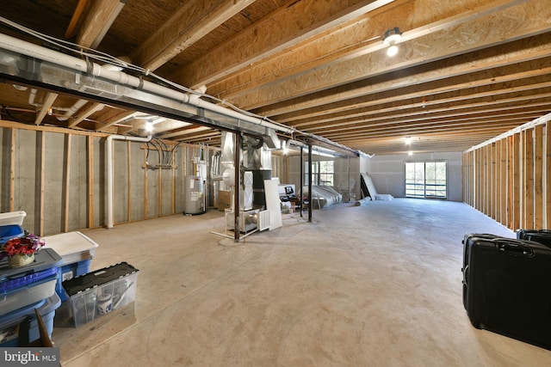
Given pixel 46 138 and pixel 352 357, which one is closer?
pixel 352 357

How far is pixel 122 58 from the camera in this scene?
1.91 m

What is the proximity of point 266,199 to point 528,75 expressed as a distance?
3827 mm

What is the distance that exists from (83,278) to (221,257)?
153 centimetres

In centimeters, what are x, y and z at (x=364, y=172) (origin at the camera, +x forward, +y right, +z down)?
(1036, 443, -56)

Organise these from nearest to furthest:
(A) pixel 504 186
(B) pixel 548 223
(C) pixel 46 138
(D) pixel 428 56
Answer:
(D) pixel 428 56 → (B) pixel 548 223 → (C) pixel 46 138 → (A) pixel 504 186

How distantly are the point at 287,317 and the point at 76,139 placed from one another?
547cm

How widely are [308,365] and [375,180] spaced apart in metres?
10.9

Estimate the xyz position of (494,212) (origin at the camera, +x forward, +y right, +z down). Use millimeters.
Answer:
(5395, 5674, 758)

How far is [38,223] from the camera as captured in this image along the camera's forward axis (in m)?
3.95

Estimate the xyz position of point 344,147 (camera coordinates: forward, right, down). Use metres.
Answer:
(7.61, 2.53, -1.32)

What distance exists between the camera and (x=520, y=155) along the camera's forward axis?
4168mm

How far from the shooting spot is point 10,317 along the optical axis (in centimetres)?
123

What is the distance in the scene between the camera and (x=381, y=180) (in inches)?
425

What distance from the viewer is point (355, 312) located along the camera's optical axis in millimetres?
1812

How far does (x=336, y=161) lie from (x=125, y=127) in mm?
8408

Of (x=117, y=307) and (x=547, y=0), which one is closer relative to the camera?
(x=547, y=0)

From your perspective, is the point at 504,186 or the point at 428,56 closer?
the point at 428,56

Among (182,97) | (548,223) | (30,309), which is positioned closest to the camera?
(30,309)

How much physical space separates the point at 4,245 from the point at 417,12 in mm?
3121

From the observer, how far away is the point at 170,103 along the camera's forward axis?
2.29 metres

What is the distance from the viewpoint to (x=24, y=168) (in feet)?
12.5

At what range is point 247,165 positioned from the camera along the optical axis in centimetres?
442
